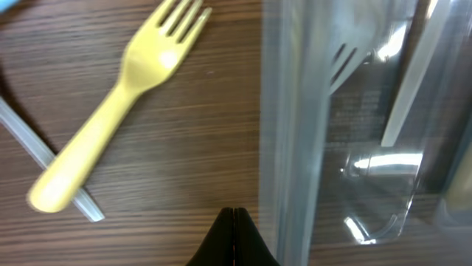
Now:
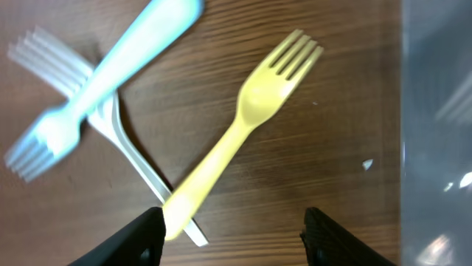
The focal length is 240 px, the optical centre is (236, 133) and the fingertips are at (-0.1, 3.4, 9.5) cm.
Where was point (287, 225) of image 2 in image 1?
[188, 202]
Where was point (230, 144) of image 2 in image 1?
[114, 110]
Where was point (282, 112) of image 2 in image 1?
[176, 79]
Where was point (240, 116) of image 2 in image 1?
[124, 79]
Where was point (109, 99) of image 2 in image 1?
out of view
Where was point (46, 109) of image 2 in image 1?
out of view
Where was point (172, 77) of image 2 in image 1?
[51, 27]
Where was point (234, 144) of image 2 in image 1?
[118, 109]
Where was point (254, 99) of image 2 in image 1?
[140, 61]
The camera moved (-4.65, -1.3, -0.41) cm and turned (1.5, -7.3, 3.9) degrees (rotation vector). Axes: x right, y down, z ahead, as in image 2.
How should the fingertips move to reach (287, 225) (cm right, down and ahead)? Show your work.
Match in image 1: (188, 202)
Lens distortion: small
With the camera's turn undone = (188, 202) rotated by (-1.5, 7.3, -3.9) degrees = (224, 210)
Disparity in x = 224 - 287 = -63 px
Pixels from centre = 224 - 236 = -12 px
Depth = (focal length × move right - pixels from centre × move ahead) / disparity = (240 × (-4.65) - (-12) × (-0.41)) / (-63) = (-1116 - 4.92) / (-63) = -1120.92 / (-63) = 17.8 cm
Right of the camera = (x - centre x) × depth / focal length = (287 - 236) × 17.8 / 240 = 3.8 cm
Down from the camera = (y - centre y) × depth / focal length = (225 - 133) × 17.8 / 240 = 6.8 cm
From the fingertips = (right, down, depth) - fingertips = (3.8, 6.8, 17.8) - (-0.1, 3.4, 9.5) = (3.9, 3.4, 8.3) cm
Between the fingers? no
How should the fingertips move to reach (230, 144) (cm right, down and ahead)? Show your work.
Match in image 1: (114, 110)
Lens distortion: small
With the camera's turn undone = (114, 110) rotated by (-1.5, 7.3, -3.9) degrees = (149, 124)
Disparity in x = 149 - 230 = -81 px
Pixels from centre = 149 - 236 = -87 px
Depth = (focal length × move right - pixels from centre × move ahead) / disparity = (240 × (-4.65) - (-87) × (-0.41)) / (-81) = (-1116 - 35.67) / (-81) = -1151.67 / (-81) = 14.2 cm
Right of the camera = (x - centre x) × depth / focal length = (230 - 236) × 14.2 / 240 = -0.4 cm
Down from the camera = (y - centre y) × depth / focal length = (144 - 133) × 14.2 / 240 = 0.7 cm
From the fingertips = (right, down, depth) - fingertips = (-0.4, 0.7, 14.2) - (-0.1, 3.4, 9.5) = (-0.3, -2.7, 4.7) cm
Between the fingers? no
